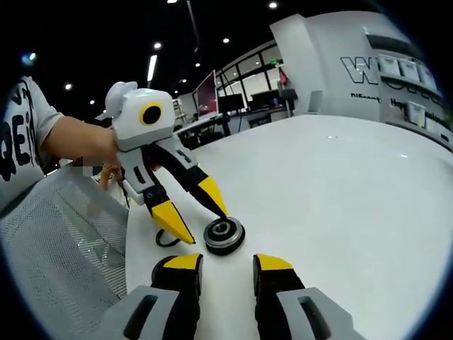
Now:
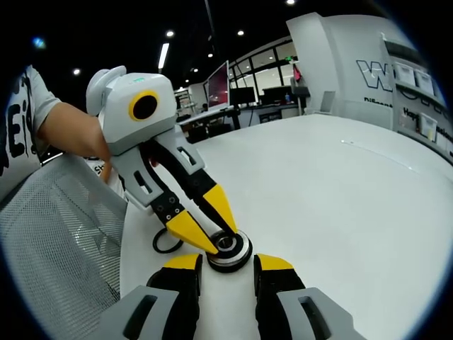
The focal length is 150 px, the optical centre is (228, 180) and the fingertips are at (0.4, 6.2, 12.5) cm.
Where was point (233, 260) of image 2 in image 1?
[227, 242]
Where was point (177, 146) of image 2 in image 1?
[176, 149]
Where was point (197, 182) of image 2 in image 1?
[193, 175]
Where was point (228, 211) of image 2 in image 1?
[219, 197]
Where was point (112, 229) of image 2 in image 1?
[116, 239]
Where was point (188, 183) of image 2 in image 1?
[185, 176]
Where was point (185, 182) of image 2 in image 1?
[183, 176]
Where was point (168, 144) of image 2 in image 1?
[168, 147]
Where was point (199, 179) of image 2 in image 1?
[194, 173]
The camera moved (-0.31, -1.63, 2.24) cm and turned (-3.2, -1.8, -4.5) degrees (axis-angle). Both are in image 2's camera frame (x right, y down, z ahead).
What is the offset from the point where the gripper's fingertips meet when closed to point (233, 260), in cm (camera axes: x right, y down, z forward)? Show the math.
Match in image 1: (227, 242)
Lens distortion: too large to triangulate
Estimated depth ≈ 11.4 cm
Right of the camera ≈ 0.4 cm
Down from the camera ≈ 6.7 cm
From the fingertips = (right, down, depth) - fingertips = (0.4, 6.7, 11.4) - (0.4, 6.2, 12.5) = (0.0, 0.5, -1.1) cm
Is that point where the fingertips would close? yes
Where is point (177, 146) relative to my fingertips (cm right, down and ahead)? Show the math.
Match in image 1: (176, 149)
Lens distortion: small
Corrected for the turn = (176, 149) rotated by (3.2, 1.8, 4.5) degrees = (183, 137)
Disparity in y = 137 - 146 = -9 px, too small to triangulate
Estimated depth ≈ 14.1 cm
Right of the camera ≈ -5.1 cm
Down from the camera ≈ -3.4 cm
From the fingertips = (right, down, depth) - fingertips = (-5.1, -3.4, 14.1) - (0.4, 6.2, 12.5) = (-5.5, -9.6, 1.6) cm
Is that point where the fingertips would close? no
